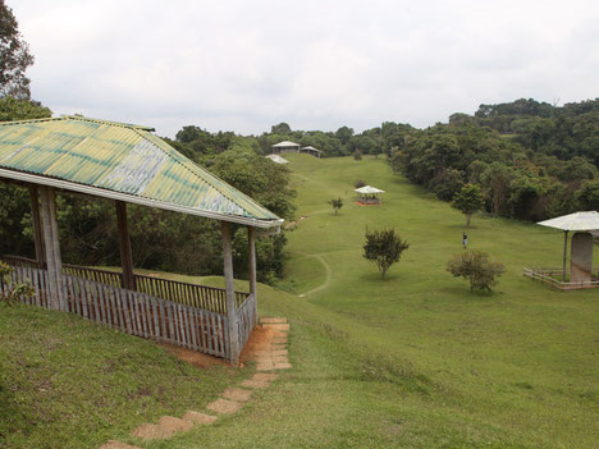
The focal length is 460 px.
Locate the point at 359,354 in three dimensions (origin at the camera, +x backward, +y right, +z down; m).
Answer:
(-10.52, 1.35, 2.97)

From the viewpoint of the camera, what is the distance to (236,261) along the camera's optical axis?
26417mm

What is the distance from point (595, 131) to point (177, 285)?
7884 cm

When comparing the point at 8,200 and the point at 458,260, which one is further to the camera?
the point at 458,260

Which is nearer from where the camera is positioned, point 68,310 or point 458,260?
point 68,310

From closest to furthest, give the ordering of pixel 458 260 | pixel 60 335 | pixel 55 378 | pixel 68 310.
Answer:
pixel 55 378
pixel 60 335
pixel 68 310
pixel 458 260

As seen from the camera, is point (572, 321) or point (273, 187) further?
point (273, 187)

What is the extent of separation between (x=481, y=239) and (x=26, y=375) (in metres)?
35.3

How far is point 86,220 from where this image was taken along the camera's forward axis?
1908 centimetres

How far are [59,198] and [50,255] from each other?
9687 mm

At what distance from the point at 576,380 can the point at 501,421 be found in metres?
5.47

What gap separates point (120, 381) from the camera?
6.88m

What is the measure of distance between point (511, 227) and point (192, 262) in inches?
1258

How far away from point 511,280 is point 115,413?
23046mm

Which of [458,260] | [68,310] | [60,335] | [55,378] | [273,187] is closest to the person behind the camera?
[55,378]

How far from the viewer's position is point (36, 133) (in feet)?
31.1

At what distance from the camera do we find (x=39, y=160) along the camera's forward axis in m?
8.52

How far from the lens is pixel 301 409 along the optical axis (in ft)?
23.1

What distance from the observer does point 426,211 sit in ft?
162

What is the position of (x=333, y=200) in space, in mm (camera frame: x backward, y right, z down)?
(-51773, 3801, -2746)

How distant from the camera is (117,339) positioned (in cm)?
846

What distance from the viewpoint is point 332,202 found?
48.2 metres

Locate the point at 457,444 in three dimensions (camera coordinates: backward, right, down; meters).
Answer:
(-6.19, 2.11, 2.94)
